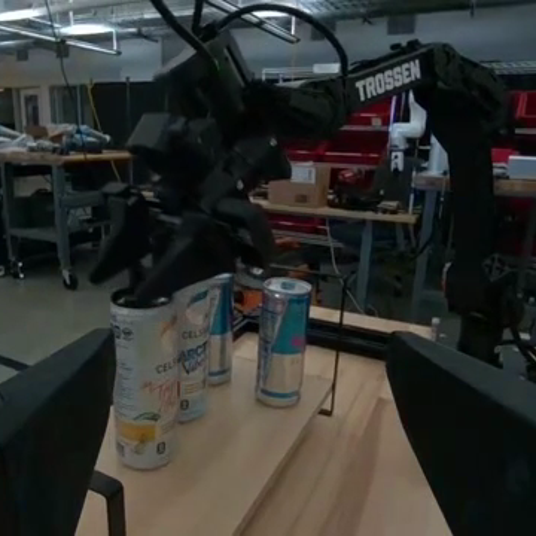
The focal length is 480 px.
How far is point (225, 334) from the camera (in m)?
0.570
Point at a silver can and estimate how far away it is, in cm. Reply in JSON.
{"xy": [219, 374], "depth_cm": 57.9}
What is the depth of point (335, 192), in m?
3.089
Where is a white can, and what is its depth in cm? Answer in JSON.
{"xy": [143, 325], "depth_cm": 38.9}
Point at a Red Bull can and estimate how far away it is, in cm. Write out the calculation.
Position in the image: (285, 305)
Opposite edges: (275, 406), (288, 278)
Apparent size = sqrt((288 - 275)^2 + (406 - 278)^2) = 129 px
Real size: about 14.1 cm
Depth = focal length * real size / apparent size = 480 * 14.1 / 129 = 52.5 cm
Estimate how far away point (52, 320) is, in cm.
307.4
